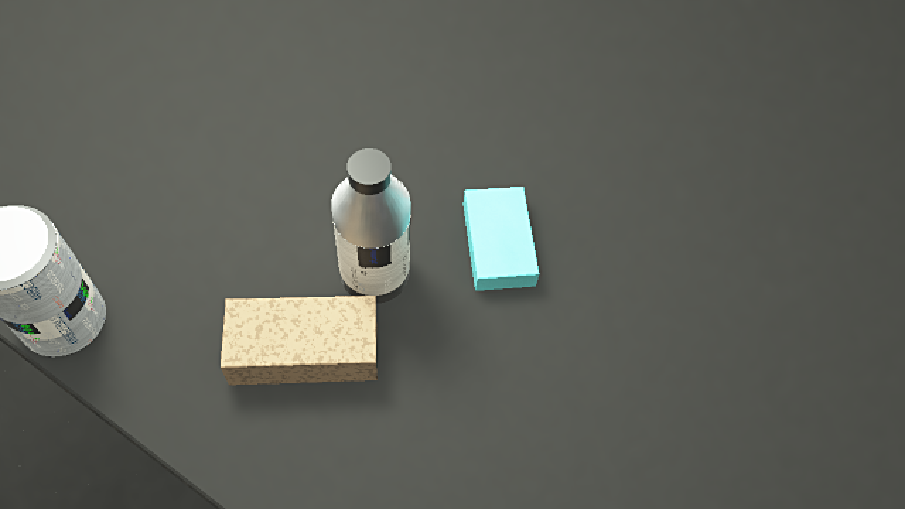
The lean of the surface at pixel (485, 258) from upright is 90°.
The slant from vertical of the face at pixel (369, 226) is 28°.
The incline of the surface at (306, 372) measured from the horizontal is 90°.
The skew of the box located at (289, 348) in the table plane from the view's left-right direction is 3°.
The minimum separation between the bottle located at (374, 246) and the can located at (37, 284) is 187 mm.
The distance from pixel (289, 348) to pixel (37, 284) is 177 mm.
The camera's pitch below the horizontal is 60°.
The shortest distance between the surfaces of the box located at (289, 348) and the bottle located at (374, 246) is 11 mm.
